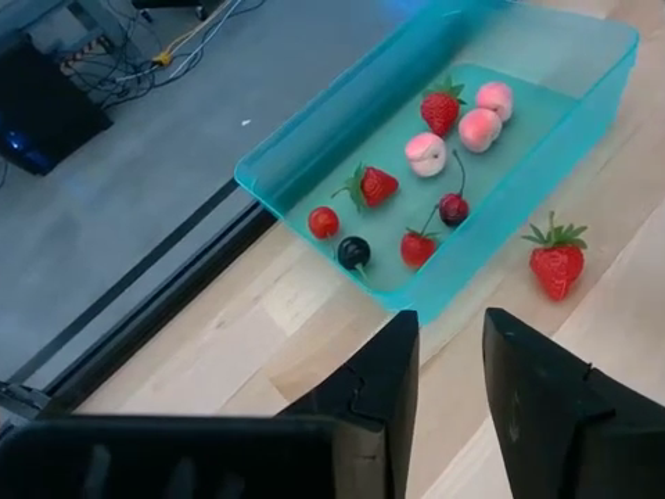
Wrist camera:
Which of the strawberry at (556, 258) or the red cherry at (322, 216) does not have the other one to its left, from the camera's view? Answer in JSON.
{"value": "the red cherry"}
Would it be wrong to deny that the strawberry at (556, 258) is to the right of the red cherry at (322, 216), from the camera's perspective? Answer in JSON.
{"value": "yes"}
